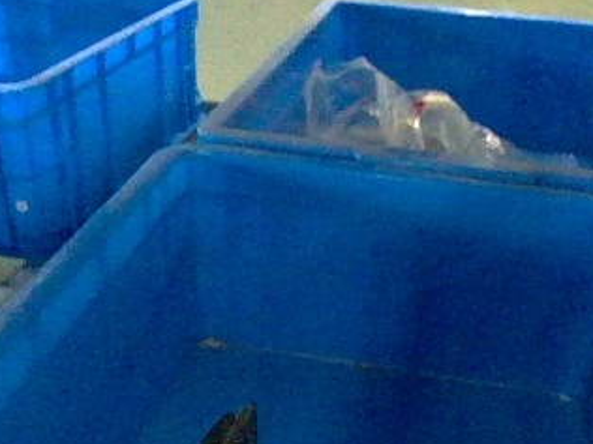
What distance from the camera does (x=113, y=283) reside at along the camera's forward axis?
0.429 meters

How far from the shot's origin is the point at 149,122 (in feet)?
2.874

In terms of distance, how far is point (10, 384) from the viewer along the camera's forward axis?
338 mm

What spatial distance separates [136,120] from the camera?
0.841m

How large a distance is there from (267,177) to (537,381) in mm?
240

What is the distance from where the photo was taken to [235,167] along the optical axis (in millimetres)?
514

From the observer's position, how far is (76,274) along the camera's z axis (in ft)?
1.269

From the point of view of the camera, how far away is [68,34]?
3.404 feet

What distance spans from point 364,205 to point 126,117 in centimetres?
39.5

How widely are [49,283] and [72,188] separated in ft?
1.180

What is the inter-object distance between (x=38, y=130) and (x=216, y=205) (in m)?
0.218

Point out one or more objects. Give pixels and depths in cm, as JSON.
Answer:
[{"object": "crinkled plastic bag", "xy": [396, 115], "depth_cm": 72.3}]

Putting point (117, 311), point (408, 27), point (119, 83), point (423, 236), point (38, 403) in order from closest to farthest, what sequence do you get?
1. point (38, 403)
2. point (117, 311)
3. point (423, 236)
4. point (119, 83)
5. point (408, 27)

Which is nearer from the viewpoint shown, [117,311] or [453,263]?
[117,311]

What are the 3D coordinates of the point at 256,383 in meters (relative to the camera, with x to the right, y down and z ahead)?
(-0.028, 0.116, 0.541)

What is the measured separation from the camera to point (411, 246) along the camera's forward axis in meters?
0.510

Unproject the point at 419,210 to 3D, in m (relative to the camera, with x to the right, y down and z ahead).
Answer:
(0.082, -0.008, 0.499)
